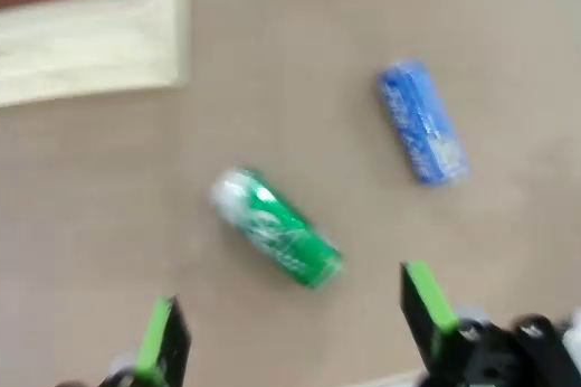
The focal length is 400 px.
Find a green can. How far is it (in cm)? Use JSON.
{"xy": [243, 197], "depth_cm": 35.0}
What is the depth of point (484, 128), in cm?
47.0
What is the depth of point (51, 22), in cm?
37.1
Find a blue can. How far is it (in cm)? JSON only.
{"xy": [415, 106], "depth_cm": 39.6}
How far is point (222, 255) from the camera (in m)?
0.408
